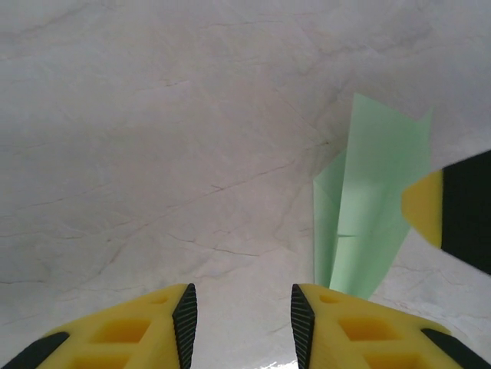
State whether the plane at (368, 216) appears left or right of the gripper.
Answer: right
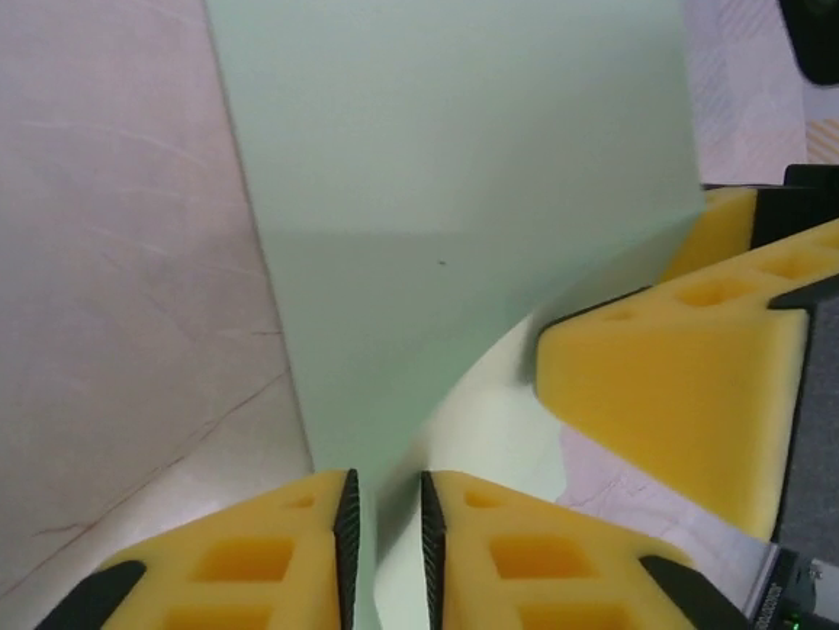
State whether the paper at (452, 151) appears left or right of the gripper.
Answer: right
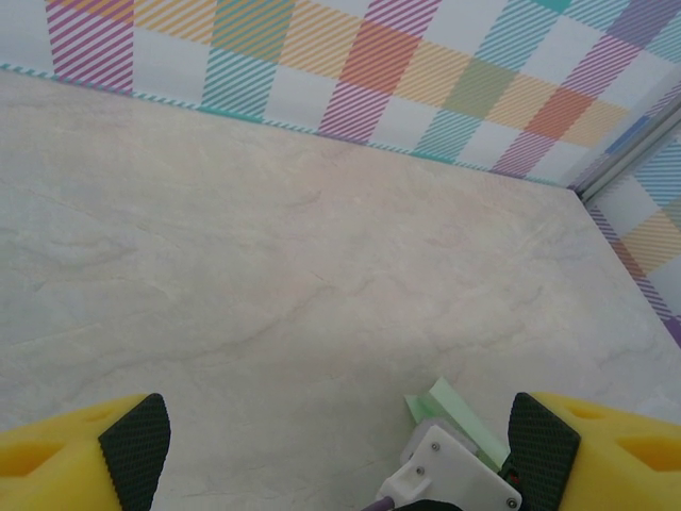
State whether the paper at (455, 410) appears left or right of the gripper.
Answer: right
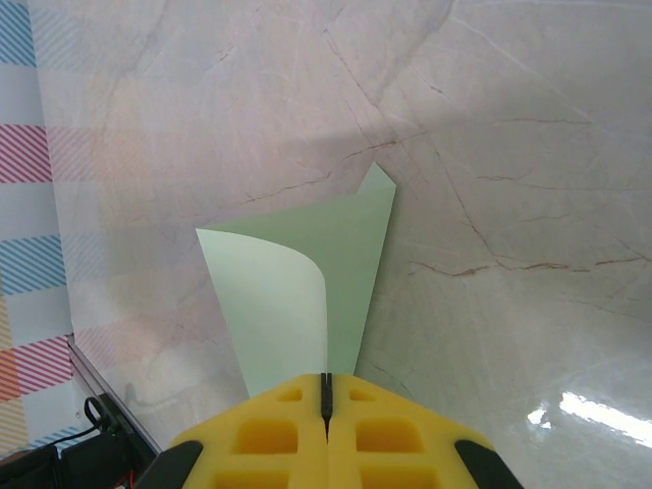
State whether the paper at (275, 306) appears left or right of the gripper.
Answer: left
